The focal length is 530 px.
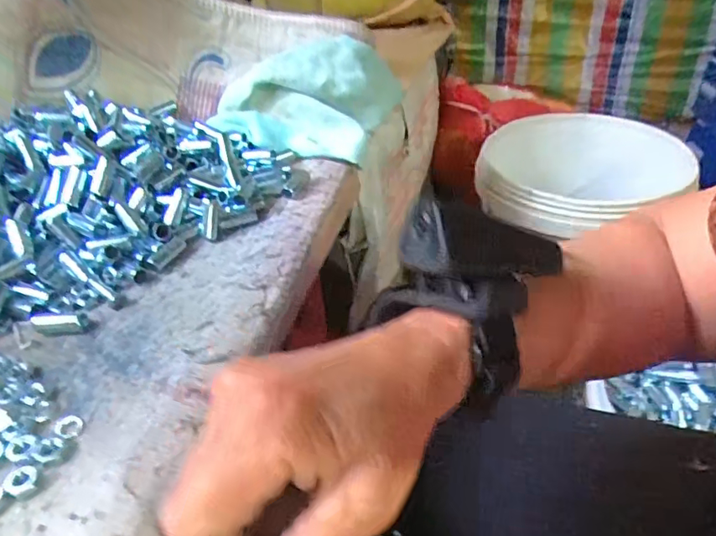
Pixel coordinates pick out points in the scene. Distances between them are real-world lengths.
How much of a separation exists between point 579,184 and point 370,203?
19.41 inches

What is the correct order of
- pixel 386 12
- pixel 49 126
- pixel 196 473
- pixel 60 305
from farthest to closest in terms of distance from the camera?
pixel 386 12 → pixel 49 126 → pixel 60 305 → pixel 196 473

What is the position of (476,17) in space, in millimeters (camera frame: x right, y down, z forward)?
(280, -592, 1241)

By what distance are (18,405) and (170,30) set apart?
44.3 centimetres

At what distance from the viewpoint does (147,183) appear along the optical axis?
460mm

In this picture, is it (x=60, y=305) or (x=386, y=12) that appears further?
(x=386, y=12)

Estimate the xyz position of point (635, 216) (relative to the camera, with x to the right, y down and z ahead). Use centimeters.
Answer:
(15.2, -2.8, 28.8)

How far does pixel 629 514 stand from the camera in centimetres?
57.4

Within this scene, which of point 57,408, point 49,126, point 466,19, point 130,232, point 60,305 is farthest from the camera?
point 466,19

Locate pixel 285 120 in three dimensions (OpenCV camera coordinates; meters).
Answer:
(-0.077, -0.158, 0.560)

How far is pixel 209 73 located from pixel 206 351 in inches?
15.21

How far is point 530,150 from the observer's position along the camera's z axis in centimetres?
91.0

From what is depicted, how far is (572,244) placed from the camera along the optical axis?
0.278 meters

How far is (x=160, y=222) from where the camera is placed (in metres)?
0.448

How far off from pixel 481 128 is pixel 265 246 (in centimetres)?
64.4

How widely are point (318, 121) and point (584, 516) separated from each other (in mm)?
523

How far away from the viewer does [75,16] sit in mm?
540

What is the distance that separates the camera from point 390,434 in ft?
0.578

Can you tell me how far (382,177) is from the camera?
2.331 ft

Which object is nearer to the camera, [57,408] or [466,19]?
[57,408]

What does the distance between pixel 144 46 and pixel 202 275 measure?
32.1 centimetres

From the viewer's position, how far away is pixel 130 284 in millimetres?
409

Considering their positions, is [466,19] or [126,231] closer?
[126,231]
